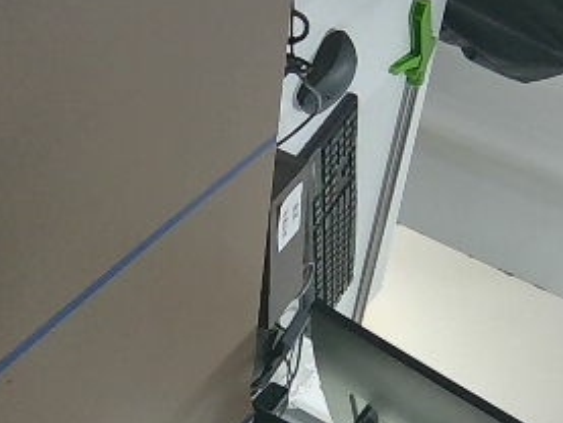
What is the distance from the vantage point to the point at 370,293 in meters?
1.81

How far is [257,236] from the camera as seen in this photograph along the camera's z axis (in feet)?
3.01

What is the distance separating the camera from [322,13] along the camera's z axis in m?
1.09

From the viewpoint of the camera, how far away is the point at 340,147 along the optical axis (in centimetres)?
127.5

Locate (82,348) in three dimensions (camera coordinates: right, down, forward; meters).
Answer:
(-0.150, 0.104, 0.708)

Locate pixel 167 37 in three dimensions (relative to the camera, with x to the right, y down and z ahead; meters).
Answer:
(-0.077, -0.117, 0.639)

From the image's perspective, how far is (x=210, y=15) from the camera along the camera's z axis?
2.210 ft

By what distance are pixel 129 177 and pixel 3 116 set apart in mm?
152

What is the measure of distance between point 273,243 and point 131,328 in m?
0.33

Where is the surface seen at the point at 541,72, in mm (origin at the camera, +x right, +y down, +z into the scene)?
(454, -242, 1656)

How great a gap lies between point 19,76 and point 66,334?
22.6 centimetres

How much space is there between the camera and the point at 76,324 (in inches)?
27.08

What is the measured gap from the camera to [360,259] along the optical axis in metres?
1.69

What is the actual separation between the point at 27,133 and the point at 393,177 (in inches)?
43.53

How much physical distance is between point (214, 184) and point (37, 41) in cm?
28.6

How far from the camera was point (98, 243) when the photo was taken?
667mm

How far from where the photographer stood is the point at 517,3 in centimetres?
154.3
